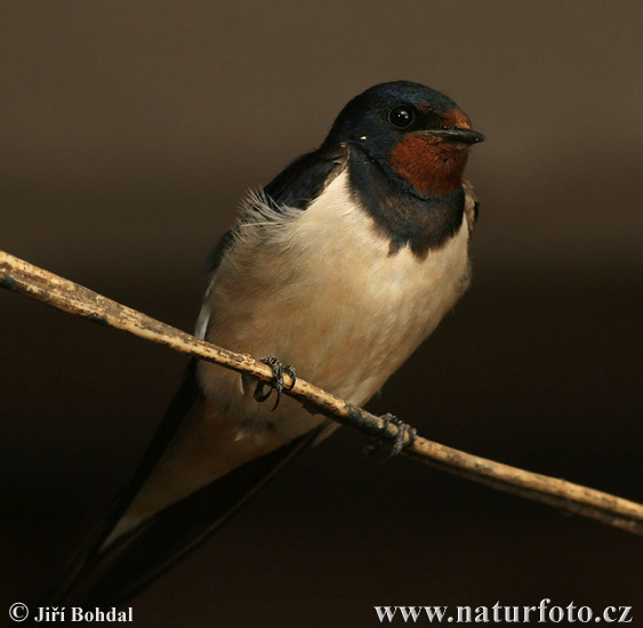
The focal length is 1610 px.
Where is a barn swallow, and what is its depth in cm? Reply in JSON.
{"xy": [307, 314], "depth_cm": 34.6}
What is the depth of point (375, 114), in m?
0.352
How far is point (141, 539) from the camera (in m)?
0.386
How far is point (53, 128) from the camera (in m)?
0.425
